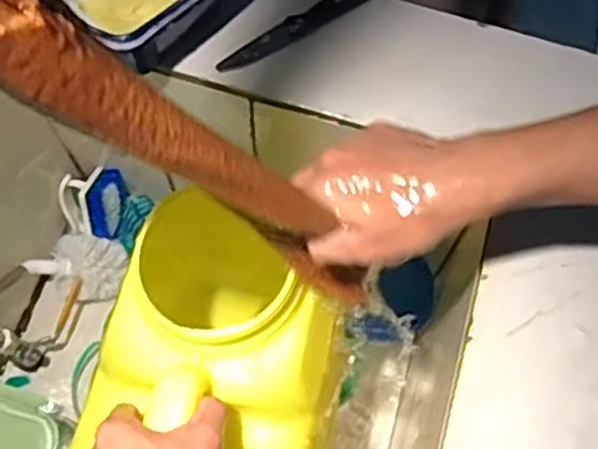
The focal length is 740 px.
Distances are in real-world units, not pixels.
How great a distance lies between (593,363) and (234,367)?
0.260 m

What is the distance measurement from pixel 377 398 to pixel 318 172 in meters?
0.463

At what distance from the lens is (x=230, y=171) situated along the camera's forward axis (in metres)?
0.355

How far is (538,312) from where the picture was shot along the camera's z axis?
1.823ft

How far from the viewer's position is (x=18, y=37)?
232 mm

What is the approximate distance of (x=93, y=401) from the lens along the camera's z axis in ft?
1.826

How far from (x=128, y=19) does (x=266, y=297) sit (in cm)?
35.3

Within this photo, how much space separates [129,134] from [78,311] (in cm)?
66.6

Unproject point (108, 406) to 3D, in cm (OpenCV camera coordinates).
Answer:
(-13.8, 13.1, 55.1)

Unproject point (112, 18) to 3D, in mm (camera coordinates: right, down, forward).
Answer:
(-152, -169, 591)

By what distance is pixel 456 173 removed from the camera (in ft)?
1.415

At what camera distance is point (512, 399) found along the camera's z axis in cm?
53.3

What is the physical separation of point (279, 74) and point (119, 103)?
35.1 centimetres

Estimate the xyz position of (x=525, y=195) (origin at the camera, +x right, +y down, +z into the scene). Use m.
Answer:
(0.128, -0.017, 0.417)

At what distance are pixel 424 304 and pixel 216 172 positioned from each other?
496 millimetres

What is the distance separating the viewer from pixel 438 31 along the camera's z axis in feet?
2.098

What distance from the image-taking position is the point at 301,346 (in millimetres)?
525

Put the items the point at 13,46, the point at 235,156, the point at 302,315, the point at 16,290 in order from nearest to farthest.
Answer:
the point at 13,46 → the point at 235,156 → the point at 302,315 → the point at 16,290

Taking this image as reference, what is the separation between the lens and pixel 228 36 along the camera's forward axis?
634mm

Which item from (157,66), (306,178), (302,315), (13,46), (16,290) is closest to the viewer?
(13,46)

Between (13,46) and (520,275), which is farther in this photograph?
(520,275)

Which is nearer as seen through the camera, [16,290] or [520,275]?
[520,275]

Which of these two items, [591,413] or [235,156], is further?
[591,413]
